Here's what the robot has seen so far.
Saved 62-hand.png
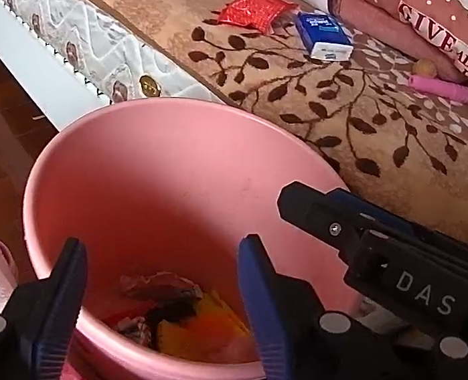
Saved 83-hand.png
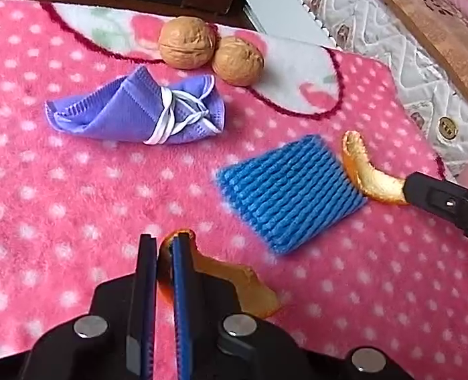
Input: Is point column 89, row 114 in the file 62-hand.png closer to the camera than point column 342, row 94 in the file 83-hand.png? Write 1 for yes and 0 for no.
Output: 1
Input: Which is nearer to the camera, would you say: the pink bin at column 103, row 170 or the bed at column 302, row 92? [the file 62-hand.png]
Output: the pink bin
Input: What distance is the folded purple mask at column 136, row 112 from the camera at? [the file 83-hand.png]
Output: around 0.197 meters
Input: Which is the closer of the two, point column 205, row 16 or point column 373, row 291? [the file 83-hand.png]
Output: point column 373, row 291
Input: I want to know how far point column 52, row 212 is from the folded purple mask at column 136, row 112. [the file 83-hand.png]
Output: around 0.065 meters
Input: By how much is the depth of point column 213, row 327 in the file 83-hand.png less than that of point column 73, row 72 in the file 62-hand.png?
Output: 0.634 meters
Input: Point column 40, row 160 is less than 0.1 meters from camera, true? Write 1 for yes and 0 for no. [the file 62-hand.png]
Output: 0
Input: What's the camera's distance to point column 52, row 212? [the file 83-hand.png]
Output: around 0.171 meters
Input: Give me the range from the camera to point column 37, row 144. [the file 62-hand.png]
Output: around 0.962 meters
